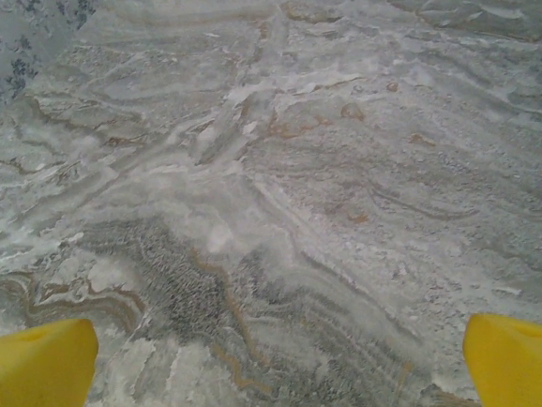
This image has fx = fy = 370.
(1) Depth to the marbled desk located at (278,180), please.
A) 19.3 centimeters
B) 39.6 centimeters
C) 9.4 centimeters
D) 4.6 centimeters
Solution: A)
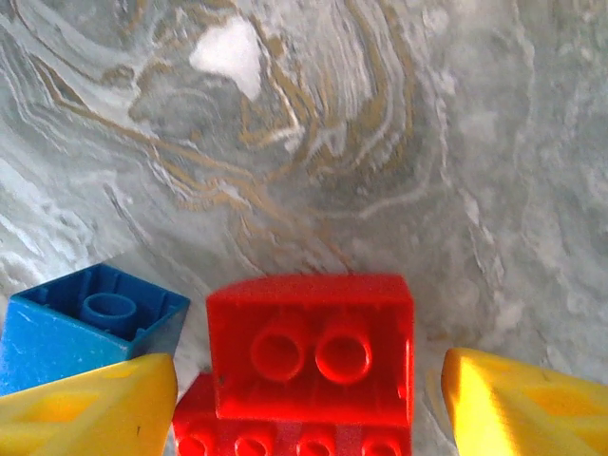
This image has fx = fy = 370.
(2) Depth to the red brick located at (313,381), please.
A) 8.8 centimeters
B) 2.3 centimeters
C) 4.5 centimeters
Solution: A)
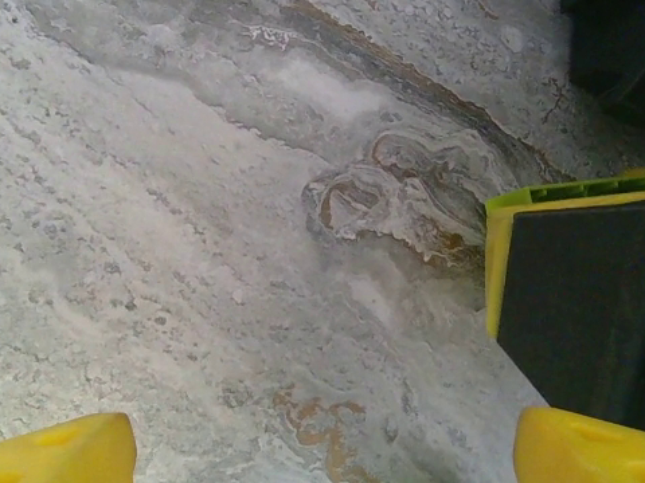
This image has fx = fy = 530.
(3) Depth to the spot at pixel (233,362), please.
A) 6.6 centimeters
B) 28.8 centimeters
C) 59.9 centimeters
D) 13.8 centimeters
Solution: D)
